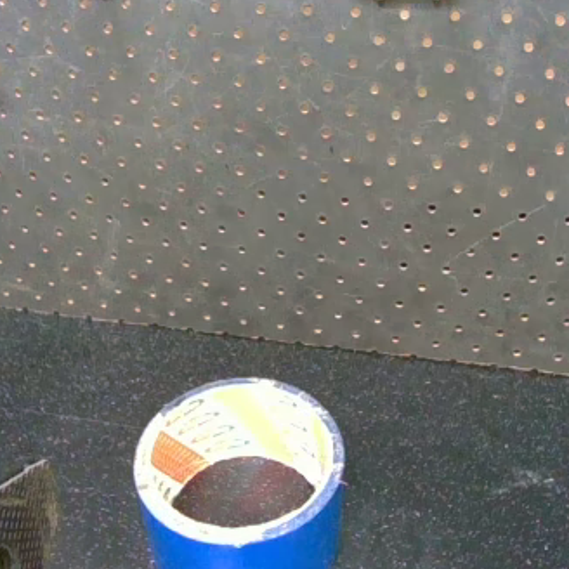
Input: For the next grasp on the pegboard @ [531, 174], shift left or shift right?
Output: right
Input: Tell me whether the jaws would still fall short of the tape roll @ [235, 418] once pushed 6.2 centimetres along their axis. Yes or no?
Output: yes
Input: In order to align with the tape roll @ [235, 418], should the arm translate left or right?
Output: left
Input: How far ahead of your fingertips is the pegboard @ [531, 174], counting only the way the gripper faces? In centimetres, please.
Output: 23.3 centimetres
